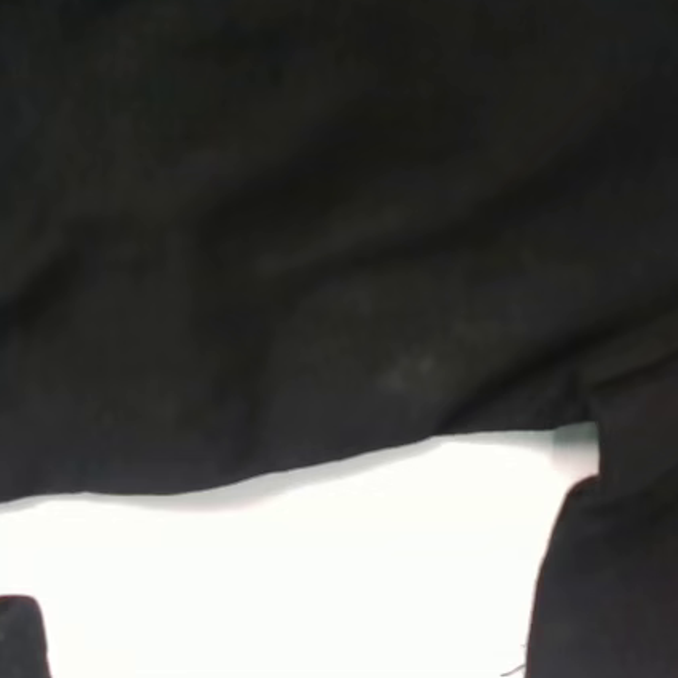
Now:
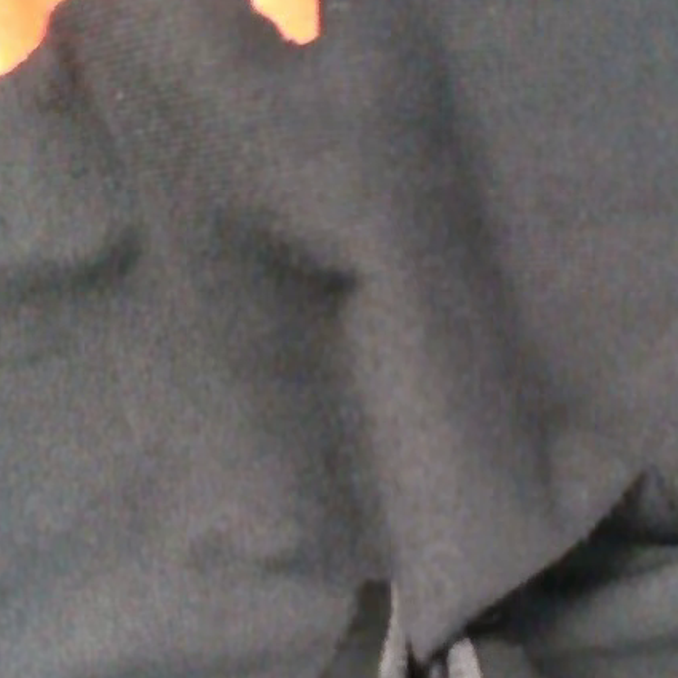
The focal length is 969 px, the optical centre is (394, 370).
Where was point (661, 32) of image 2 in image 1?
out of view
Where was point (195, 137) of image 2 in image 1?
out of view
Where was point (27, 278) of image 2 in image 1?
out of view
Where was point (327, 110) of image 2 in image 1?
out of view
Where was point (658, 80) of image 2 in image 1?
out of view
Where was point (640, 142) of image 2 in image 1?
out of view
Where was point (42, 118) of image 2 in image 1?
out of view
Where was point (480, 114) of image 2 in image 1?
out of view
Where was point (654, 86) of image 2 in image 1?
out of view
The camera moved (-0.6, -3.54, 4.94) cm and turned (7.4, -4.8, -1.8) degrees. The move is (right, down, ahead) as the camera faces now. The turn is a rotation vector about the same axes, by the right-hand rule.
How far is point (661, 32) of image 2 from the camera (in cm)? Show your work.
Same point in image 1: out of view, so can't triangulate
Depth ≈ 13.8 cm
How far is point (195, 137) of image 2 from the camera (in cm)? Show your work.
Same point in image 1: out of view, so can't triangulate
Depth ≈ 13.8 cm
